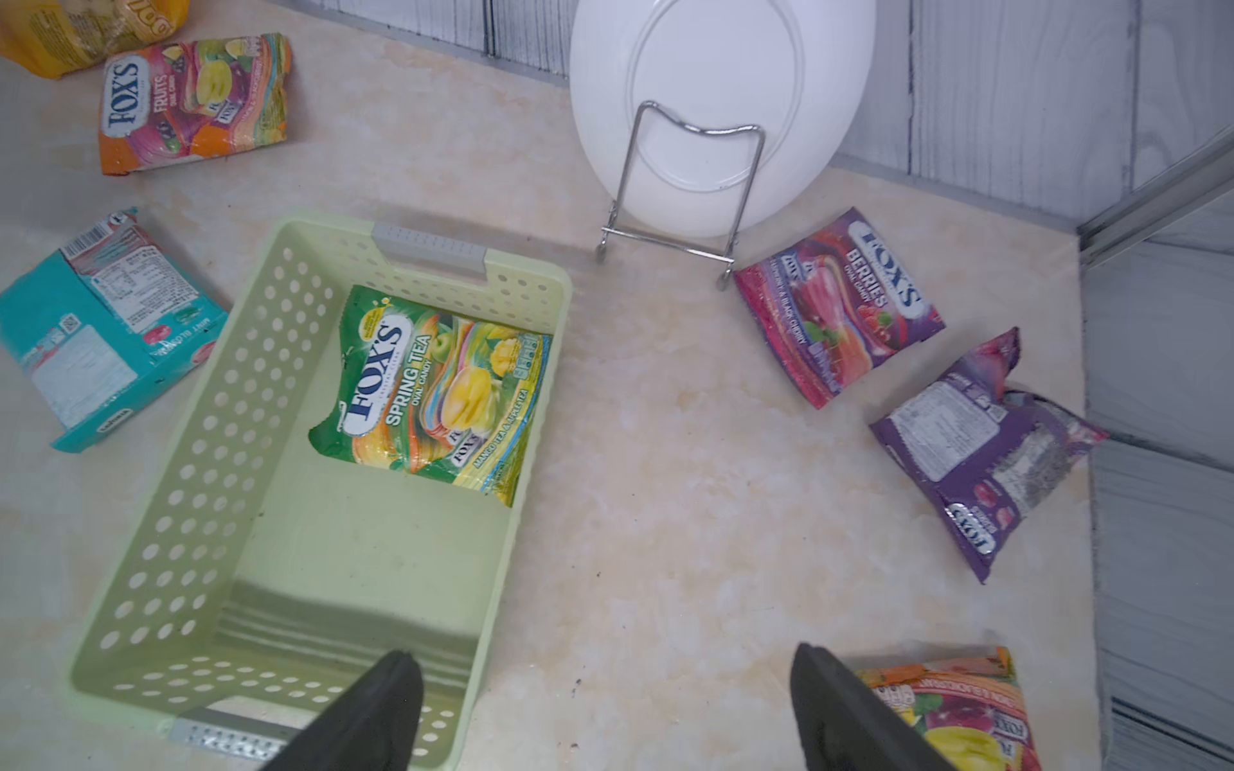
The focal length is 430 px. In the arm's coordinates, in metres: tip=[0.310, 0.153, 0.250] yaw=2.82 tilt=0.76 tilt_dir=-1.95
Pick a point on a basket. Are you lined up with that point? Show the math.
Basket: at (302, 563)
Spot straight below the gripper: (594, 583)
Error right in the image: about -0.214 m
Error up in the image: about 0.012 m
Image right, in the arm's axes = (cos(yaw), sin(yaw)) = (cos(2.82), sin(2.82)) = (-0.949, 0.316)
Image up, in the arm's axes = (-sin(yaw), cos(yaw)) = (-0.316, -0.949)
Move = error right * image right + error up * image up = -0.214 * (-0.949, 0.316) + 0.012 * (-0.316, -0.949) = (0.199, -0.079) m
Target = tip + move = (0.310, 0.153) + (0.199, -0.079) = (0.509, 0.074) m
Distance to move = sqrt(0.199^2 + (-0.079)^2) = 0.214 m
Lined up (within 0.02 m)? 0.214 >= 0.02, so no
